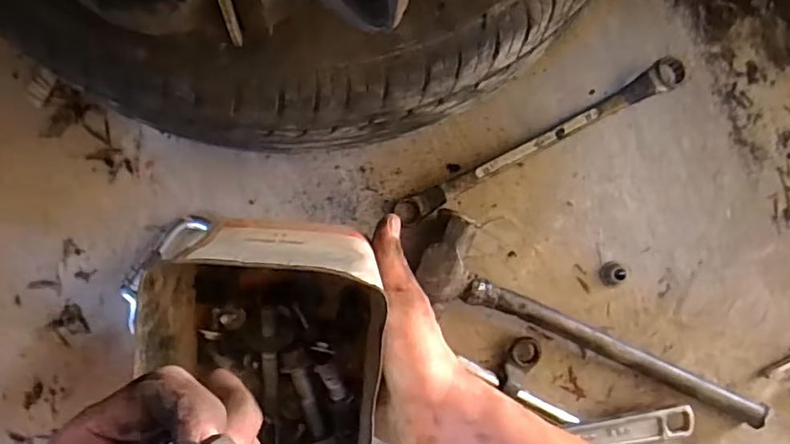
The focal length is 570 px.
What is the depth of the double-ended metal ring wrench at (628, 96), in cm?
53.1
